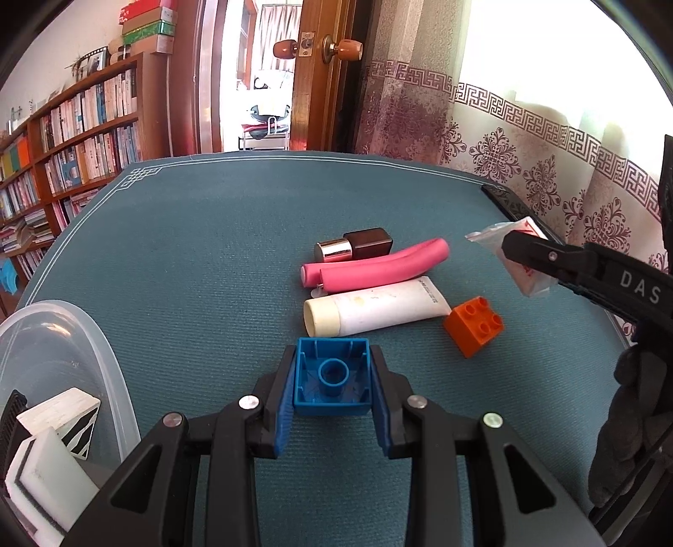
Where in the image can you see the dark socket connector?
No dark socket connector visible
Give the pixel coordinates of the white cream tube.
<370, 309>
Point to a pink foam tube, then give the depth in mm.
<374, 269>, 159 mm
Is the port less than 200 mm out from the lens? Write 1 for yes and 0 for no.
Not found
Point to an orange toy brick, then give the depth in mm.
<473, 326>, 143 mm
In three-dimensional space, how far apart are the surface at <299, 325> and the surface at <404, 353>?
65 mm
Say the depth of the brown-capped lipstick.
178 mm
